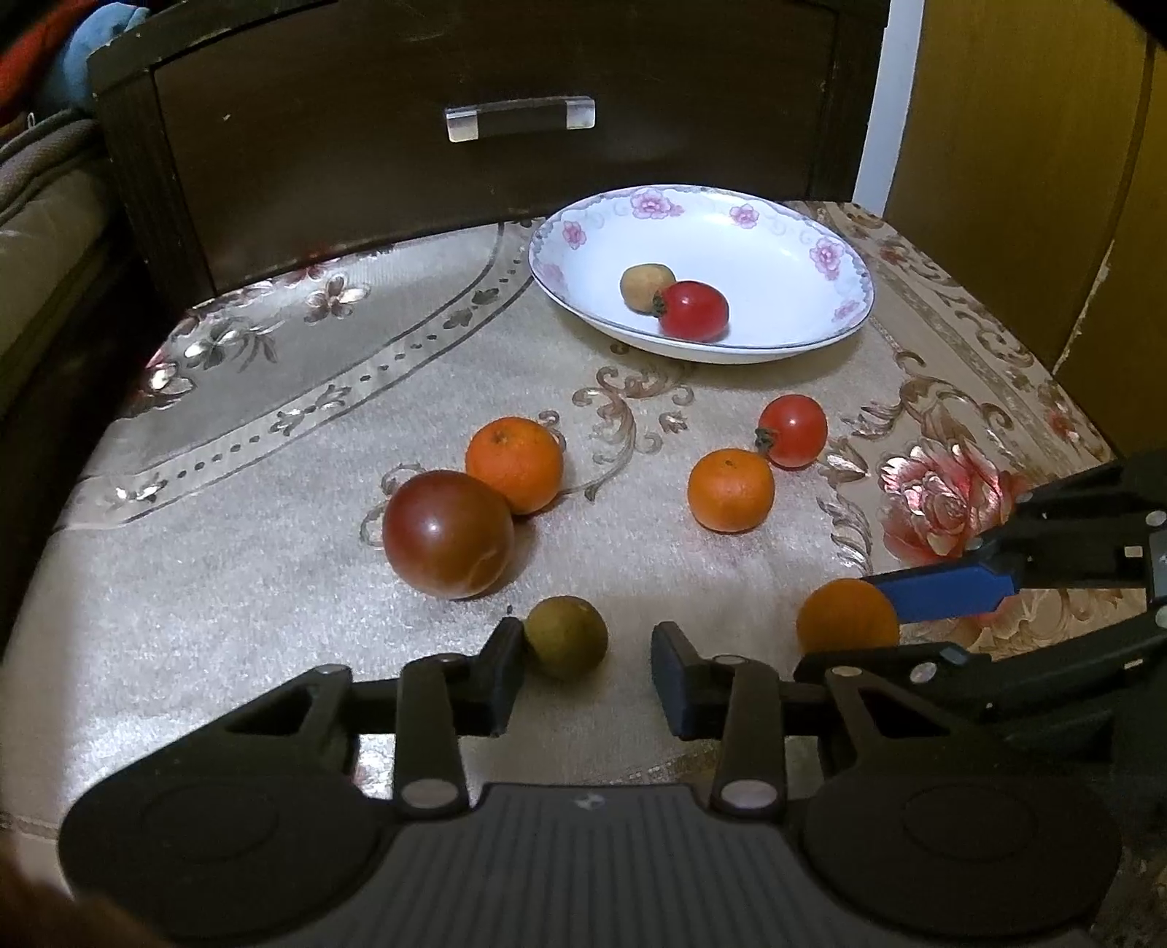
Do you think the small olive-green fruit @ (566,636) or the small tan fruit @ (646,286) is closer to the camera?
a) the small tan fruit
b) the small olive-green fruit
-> b)
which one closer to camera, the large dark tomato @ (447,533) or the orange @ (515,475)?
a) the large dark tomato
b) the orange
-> a)
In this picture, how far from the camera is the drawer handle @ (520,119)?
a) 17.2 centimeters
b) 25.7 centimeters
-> b)
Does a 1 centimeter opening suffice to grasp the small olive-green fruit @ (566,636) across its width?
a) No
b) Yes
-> a)
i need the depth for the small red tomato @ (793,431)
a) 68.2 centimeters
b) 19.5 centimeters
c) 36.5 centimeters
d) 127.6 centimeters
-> b)
